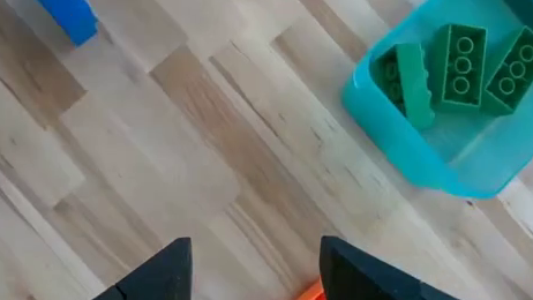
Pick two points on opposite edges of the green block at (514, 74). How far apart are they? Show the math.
True size ≈ 3.7 cm
Edges: (490, 59), (531, 86)
Size in pixels = sqrt((531 - 490)^2 + (86 - 59)^2) = 49 px
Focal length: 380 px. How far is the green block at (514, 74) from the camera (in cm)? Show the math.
Distance from the camera = focal length * true size / size in pixels = 380 * 3.7 / 49 = 28.7 cm
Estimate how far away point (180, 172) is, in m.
0.291
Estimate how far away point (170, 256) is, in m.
0.092
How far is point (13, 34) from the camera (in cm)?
28.2
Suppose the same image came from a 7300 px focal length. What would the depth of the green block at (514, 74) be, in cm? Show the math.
Distance from the camera = focal length * true size / size in pixels = 7300 * 3.7 / 49 = 551.2 cm
